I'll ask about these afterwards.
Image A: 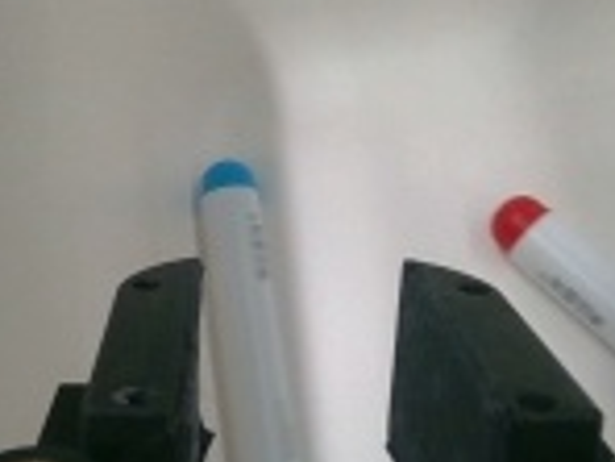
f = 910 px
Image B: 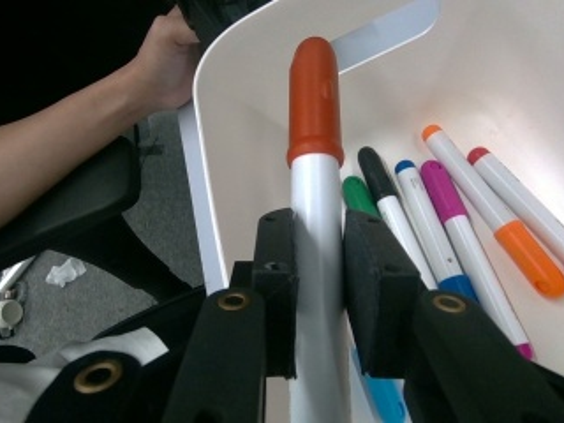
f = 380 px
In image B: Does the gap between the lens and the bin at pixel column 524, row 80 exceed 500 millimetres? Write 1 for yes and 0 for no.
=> 0
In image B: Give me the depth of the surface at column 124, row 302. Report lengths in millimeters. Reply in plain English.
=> From where the picture was taken, the surface at column 124, row 302 is about 1143 millimetres away.
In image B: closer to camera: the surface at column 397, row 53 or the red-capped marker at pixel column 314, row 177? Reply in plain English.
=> Of the surface at column 397, row 53 and the red-capped marker at pixel column 314, row 177, the shallower in depth is the red-capped marker at pixel column 314, row 177.
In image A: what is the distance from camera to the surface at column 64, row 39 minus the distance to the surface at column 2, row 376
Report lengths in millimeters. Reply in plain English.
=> The front-to-back separation from the surface at column 2, row 376 back to the surface at column 64, row 39 is 67 millimetres.
